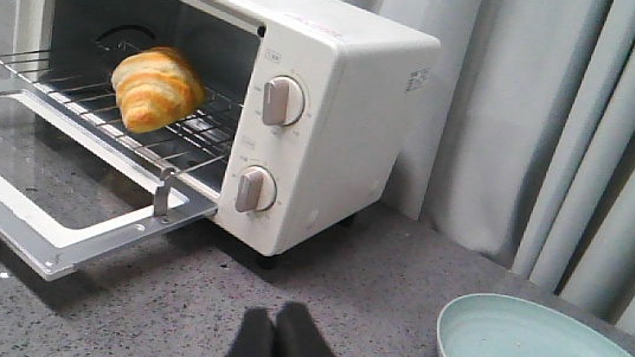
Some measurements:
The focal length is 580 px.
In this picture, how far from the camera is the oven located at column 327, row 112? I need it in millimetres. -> 421 millimetres.
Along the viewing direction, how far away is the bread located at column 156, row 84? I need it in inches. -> 19.7 inches.
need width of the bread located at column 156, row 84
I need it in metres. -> 0.076 metres.
